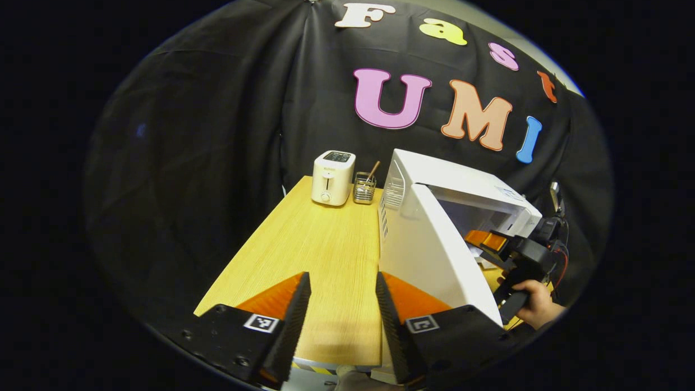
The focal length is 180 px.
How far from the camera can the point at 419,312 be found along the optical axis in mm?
76

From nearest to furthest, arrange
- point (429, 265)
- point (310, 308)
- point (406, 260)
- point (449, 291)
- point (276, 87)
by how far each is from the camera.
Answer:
point (449, 291)
point (429, 265)
point (406, 260)
point (310, 308)
point (276, 87)

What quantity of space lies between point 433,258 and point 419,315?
0.345 feet

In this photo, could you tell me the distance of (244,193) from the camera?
2.124 ft

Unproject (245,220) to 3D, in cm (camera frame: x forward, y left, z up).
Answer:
(67.3, 43.4, -11.9)

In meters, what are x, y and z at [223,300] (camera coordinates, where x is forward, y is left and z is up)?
(0.218, 0.233, -0.225)

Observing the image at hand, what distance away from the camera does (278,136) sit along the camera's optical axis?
2.396 ft

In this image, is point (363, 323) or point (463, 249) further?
point (363, 323)

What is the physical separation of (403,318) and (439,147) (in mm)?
766

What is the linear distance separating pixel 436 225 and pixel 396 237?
13.4 centimetres

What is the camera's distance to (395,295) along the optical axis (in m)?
0.10

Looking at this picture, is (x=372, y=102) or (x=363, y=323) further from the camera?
(x=372, y=102)

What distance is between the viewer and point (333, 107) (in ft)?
2.27

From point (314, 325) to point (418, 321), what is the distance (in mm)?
269

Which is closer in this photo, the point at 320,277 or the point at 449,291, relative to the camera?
the point at 449,291

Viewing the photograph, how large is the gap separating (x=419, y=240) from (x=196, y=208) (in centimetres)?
56.7

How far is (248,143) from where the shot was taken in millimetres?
589

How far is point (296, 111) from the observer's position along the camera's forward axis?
681mm

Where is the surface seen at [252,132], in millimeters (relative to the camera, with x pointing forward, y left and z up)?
(582, 367, 276)

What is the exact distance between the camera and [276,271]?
324 mm

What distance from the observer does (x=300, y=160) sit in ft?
2.60

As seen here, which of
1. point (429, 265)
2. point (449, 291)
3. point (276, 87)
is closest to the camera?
point (449, 291)

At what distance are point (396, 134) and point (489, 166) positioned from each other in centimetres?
48.9
